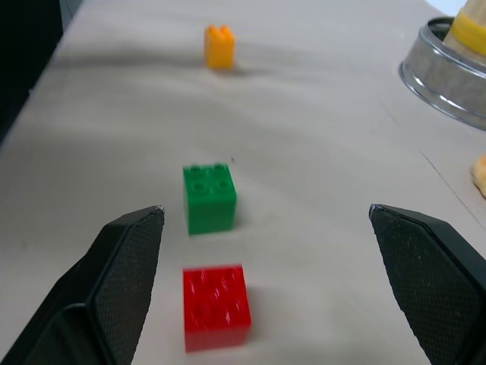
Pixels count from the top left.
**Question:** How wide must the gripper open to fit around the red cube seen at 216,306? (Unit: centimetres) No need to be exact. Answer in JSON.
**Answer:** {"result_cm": 3}

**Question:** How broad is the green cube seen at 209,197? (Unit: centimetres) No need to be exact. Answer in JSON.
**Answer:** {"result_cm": 3}

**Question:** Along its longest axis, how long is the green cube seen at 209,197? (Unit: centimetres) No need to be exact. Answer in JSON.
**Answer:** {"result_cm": 5}

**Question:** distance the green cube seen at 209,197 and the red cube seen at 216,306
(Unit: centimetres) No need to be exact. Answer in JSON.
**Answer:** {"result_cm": 7}

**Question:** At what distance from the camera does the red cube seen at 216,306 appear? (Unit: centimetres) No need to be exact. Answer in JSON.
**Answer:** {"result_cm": 14}

